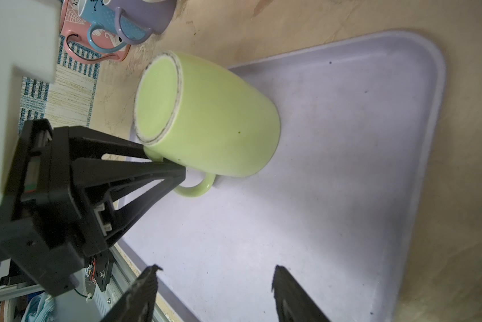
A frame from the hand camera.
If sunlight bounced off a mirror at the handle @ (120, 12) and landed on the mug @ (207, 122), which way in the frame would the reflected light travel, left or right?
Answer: right
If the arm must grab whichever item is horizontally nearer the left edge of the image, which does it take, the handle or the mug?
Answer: the handle
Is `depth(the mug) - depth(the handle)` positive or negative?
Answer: negative
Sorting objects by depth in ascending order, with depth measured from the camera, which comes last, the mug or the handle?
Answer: the handle
